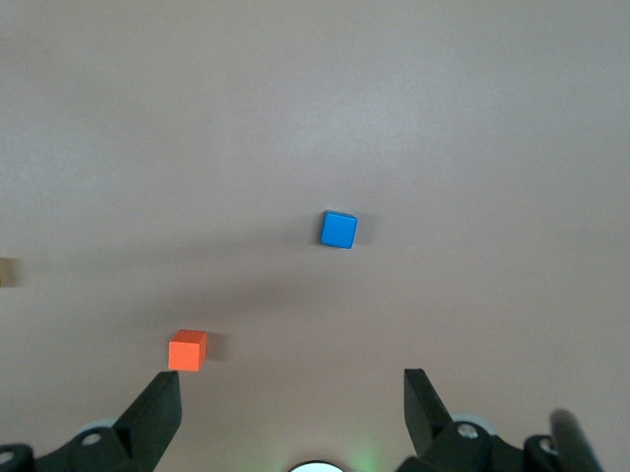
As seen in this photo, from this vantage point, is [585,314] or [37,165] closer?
[37,165]

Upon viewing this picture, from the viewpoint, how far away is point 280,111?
609 millimetres

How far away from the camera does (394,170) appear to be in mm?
629

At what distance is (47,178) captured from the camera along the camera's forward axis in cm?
61.8

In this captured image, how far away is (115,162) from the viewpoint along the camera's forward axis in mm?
617

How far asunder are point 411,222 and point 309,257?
18.3cm

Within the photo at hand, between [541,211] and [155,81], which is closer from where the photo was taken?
[155,81]

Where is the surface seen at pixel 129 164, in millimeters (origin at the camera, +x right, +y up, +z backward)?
(-307, 119, -618)

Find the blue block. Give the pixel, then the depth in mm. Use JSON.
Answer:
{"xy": [340, 229], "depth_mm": 596}

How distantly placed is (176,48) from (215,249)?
323mm

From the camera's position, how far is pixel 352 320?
2.205 feet

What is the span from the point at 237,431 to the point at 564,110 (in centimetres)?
79.9

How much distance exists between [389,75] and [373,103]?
50mm

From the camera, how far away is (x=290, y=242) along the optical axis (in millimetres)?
646

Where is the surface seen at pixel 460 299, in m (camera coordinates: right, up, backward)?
(0.252, -0.109, -0.670)

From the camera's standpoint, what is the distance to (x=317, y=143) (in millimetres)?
619

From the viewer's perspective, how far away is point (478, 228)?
0.65 meters
